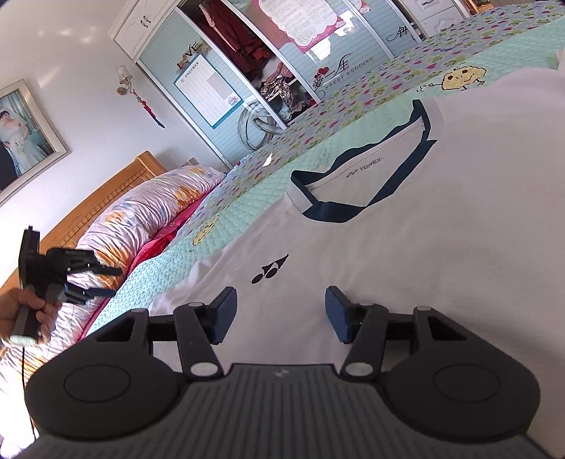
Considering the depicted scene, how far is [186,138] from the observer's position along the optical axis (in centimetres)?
219.2

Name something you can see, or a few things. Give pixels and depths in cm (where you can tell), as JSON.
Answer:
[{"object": "wooden headboard", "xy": [105, 197], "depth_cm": 128.6}, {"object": "navy V-collar", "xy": [337, 212]}]

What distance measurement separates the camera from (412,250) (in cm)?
11.5

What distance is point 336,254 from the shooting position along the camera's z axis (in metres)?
0.151

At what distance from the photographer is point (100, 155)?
4.825 ft

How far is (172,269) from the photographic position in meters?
0.537

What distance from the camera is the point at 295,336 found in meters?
0.125

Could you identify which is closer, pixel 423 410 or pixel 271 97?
pixel 423 410

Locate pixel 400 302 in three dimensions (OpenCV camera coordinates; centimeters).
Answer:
(5.0, 3.0, 10.4)

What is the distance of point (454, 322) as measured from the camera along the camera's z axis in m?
0.070

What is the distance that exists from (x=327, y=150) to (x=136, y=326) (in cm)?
38.3

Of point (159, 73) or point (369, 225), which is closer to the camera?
point (369, 225)

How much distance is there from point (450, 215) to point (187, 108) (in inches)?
101.95

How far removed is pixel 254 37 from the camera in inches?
66.61

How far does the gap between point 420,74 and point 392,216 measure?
0.461 metres

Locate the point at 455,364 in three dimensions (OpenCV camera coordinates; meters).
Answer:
(0.044, 0.034, 0.050)

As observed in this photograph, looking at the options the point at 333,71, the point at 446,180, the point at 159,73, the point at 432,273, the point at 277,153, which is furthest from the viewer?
the point at 159,73

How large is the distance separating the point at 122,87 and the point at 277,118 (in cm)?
146.7
